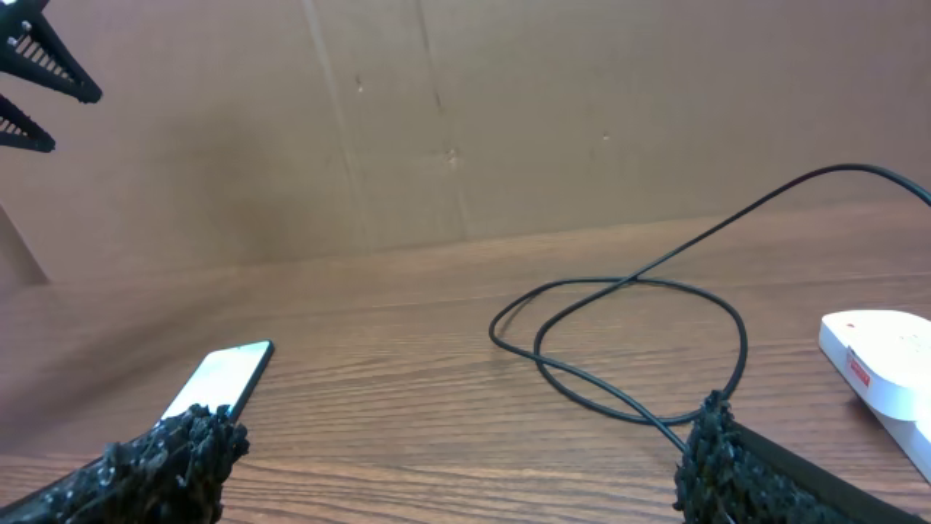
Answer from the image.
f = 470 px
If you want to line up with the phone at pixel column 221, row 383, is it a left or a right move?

Left for the phone at pixel column 221, row 383.

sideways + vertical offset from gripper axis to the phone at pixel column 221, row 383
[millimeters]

You'd move 230 millimeters left and 222 millimeters down.

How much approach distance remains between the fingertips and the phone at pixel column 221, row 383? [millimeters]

Approx. 285 millimeters.

